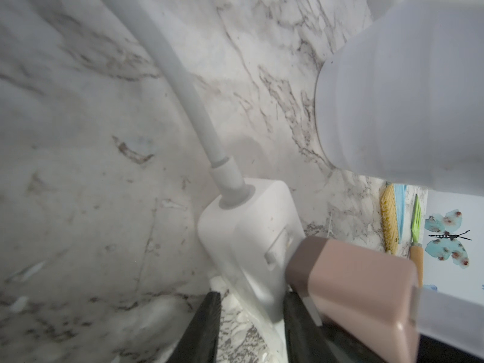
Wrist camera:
Q: Is the pink charger at (351,282) on the gripper's right or left side?
A: Right.
Q: gripper cam: up or down to line up with the pink charger at (351,282)?
A: Up.
Q: Please state the horizontal and vertical adjustment that aligns the gripper's axis with the white power strip at (247,239). Give it in centimeters.
A: Left: 0.0cm, then up: 3.7cm.
